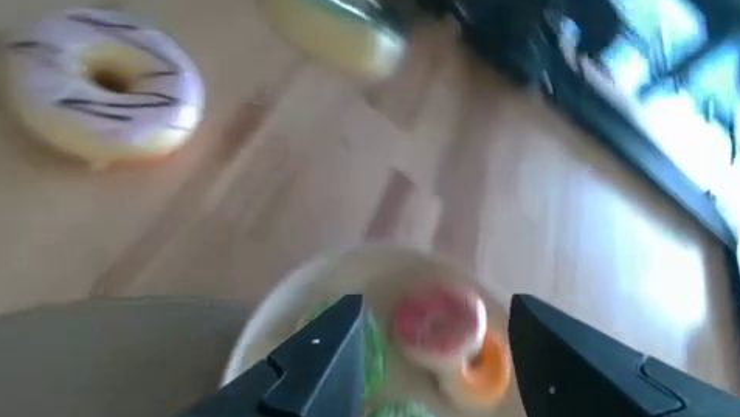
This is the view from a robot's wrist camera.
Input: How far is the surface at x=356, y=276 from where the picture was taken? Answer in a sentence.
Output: The surface at x=356, y=276 has a depth from the camera of 26.3 cm.
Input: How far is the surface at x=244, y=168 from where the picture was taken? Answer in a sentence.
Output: The surface at x=244, y=168 has a depth from the camera of 29.0 cm.
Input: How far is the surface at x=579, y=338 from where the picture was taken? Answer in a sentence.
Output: The surface at x=579, y=338 has a depth from the camera of 7.9 cm.
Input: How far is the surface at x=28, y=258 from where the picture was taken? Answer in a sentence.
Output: The surface at x=28, y=258 has a depth from the camera of 21.2 cm.
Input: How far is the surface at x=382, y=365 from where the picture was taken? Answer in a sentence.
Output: The surface at x=382, y=365 has a depth from the camera of 23.9 cm.
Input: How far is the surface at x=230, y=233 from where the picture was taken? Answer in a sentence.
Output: The surface at x=230, y=233 has a depth from the camera of 26.4 cm.
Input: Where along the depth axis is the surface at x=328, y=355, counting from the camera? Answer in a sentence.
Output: The z-distance from the camera to the surface at x=328, y=355 is 7.5 cm.
